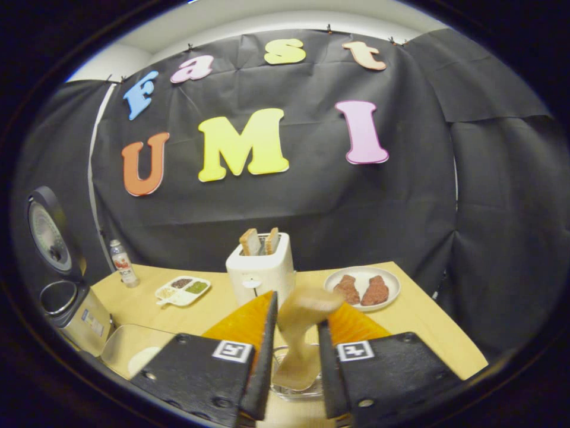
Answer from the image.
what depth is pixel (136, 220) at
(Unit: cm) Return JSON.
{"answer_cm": 70.6}

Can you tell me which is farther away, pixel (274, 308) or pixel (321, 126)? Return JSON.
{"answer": "pixel (321, 126)"}

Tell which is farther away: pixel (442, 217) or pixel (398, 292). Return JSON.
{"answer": "pixel (442, 217)"}

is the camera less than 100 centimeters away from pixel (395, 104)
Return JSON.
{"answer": true}

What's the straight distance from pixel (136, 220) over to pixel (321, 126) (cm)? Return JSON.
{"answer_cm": 93.5}

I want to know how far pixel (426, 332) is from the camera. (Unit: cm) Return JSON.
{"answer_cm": 22.5}

